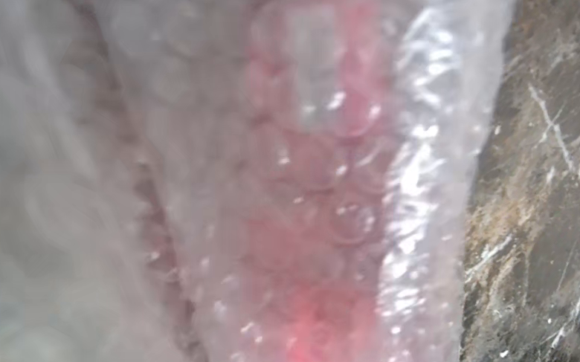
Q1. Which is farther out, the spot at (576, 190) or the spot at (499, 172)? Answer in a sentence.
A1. From the camera's viewpoint, the farther of the spot at (576, 190) and the spot at (499, 172) is the spot at (576, 190).

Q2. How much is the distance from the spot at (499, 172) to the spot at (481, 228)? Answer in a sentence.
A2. The spot at (499, 172) and the spot at (481, 228) are 2.6 cm apart.

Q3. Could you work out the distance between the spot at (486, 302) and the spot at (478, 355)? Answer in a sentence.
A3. The spot at (478, 355) lies at a distance from the spot at (486, 302) of about 3.2 cm.

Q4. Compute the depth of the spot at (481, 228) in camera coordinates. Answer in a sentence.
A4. The image puts the spot at (481, 228) at a depth of 23.4 cm.

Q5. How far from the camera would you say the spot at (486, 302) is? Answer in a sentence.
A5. Measured from the camera, the spot at (486, 302) is 25.6 cm away.

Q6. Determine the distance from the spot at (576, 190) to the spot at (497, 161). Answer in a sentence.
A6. The spot at (497, 161) lies at a distance from the spot at (576, 190) of about 10.4 cm.

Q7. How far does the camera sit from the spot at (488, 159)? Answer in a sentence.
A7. Looking through the camera, the spot at (488, 159) is about 22.2 cm away.

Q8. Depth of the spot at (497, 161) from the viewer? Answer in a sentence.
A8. Along the camera's viewing axis, the spot at (497, 161) is 22.7 cm out.

